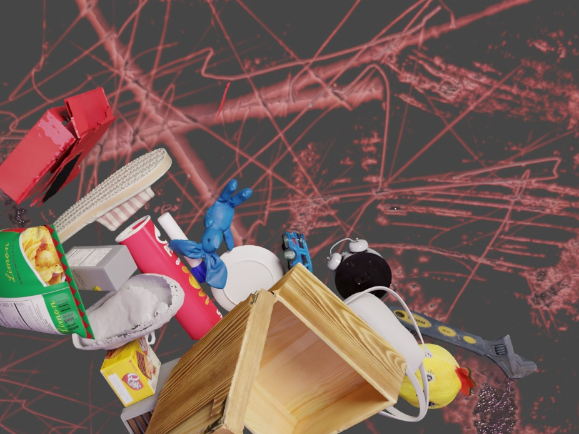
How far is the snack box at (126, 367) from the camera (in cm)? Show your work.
Opposite edges: (120, 346), (146, 398)
True size across the line of sight ≈ 10.2 cm
Apparent size = √((146 - 120)² + (398 - 346)²) = 58 px
Focal length ≈ 570 px
Depth = focal length · true size / apparent size = 570 · 10.2 / 58 = 100.2 cm
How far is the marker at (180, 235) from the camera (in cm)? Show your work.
Opposite edges: (161, 214), (205, 281)
True size across the line of sight ≈ 13.7 cm
Apparent size = √((205 - 161)² + (281 - 214)²) = 80 px
Depth = focal length · true size / apparent size = 570 · 13.7 / 80 = 97.6 cm
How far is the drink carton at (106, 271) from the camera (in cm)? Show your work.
Opposite edges: (70, 268), (137, 266)
True size across the line of sight ≈ 11.0 cm
Apparent size = √((137 - 70)² + (268 - 266)²) = 67 px
Depth = focal length · true size / apparent size = 570 · 11.0 / 67 = 93.6 cm
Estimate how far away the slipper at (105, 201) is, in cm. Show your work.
Opposite edges: (61, 242), (170, 157)
True size across the line of sight ≈ 22.3 cm
Apparent size = √((170 - 61)² + (242 - 157)²) = 138 px
Depth = focal length · true size / apparent size = 570 · 22.3 / 138 = 92.1 cm
